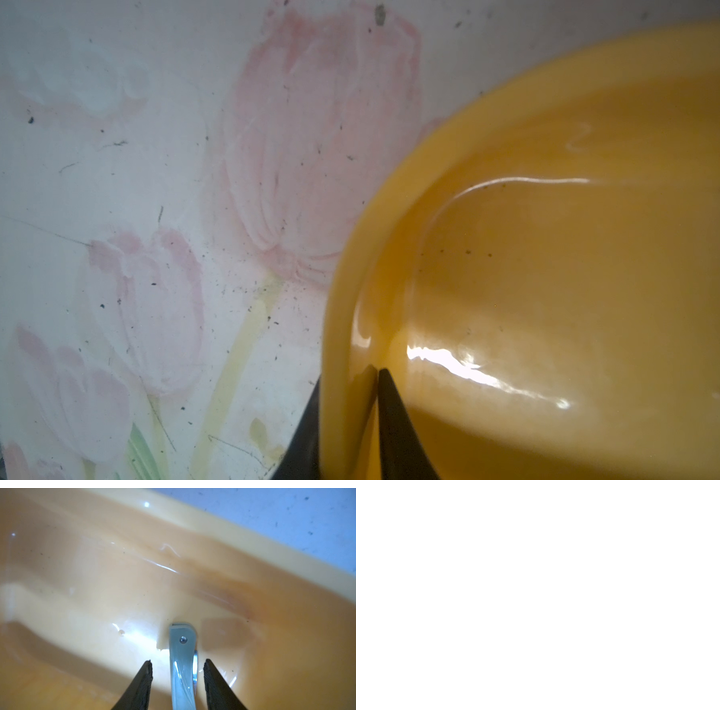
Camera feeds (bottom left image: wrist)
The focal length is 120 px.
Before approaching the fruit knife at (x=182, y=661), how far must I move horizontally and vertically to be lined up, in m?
Right by 0.004 m, up by 0.002 m.

